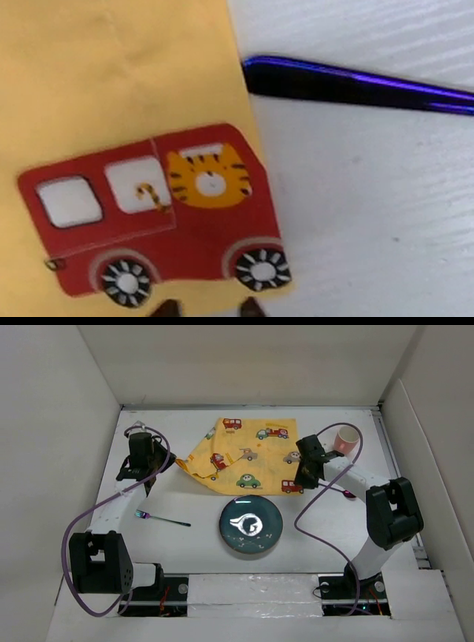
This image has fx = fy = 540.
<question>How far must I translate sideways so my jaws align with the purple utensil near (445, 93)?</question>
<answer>Looks like 66 mm right.</answer>
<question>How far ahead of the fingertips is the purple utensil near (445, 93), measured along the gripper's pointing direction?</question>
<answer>About 46 mm, forward only.</answer>
